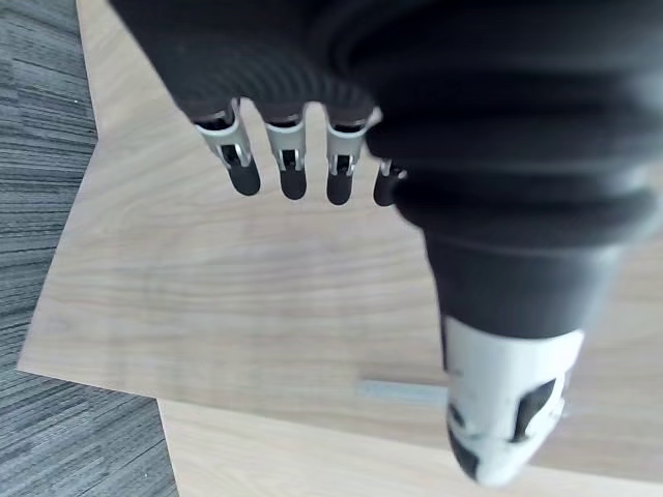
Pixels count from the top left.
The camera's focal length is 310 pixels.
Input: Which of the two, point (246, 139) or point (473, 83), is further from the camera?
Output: Point (246, 139).
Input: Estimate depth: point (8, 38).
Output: Roughly 51.3 cm.
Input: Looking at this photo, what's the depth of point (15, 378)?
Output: Roughly 48.2 cm.
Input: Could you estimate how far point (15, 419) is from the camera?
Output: Roughly 47.8 cm.
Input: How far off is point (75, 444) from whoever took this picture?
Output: Roughly 54.3 cm.
